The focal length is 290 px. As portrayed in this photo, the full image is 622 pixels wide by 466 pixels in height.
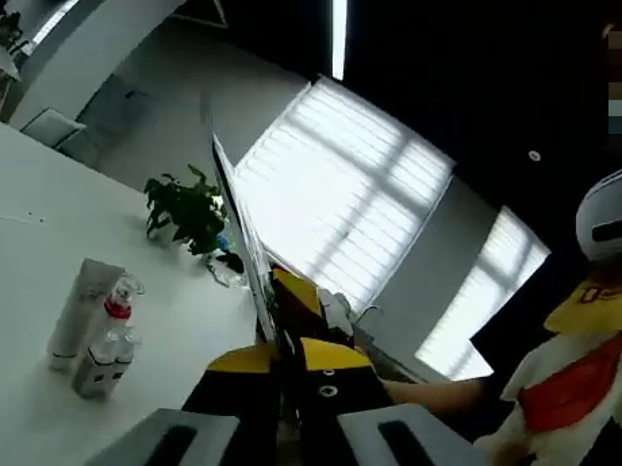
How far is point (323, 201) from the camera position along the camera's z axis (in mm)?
2650

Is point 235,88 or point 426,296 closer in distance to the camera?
point 426,296

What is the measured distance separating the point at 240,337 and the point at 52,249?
599mm

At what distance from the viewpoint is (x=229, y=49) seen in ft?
9.13

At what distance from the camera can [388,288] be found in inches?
98.38

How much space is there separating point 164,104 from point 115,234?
2572 mm

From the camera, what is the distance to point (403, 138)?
273.1 cm

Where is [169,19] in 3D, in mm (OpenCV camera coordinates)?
(-1952, -3015, 2835)

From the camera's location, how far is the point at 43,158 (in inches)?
26.08

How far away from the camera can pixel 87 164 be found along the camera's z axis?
2.55 meters

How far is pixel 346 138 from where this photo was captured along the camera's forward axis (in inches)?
107.58

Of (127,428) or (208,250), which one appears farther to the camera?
(208,250)

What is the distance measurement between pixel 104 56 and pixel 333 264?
10.129 feet

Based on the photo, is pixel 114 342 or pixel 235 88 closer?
pixel 114 342

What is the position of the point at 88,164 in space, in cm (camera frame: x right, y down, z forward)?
(-261.2, -77.0, 254.8)

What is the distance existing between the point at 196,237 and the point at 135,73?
10.142 feet

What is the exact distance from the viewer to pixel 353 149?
271.5 cm

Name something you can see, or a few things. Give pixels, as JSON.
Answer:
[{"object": "sachet", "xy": [238, 224]}]
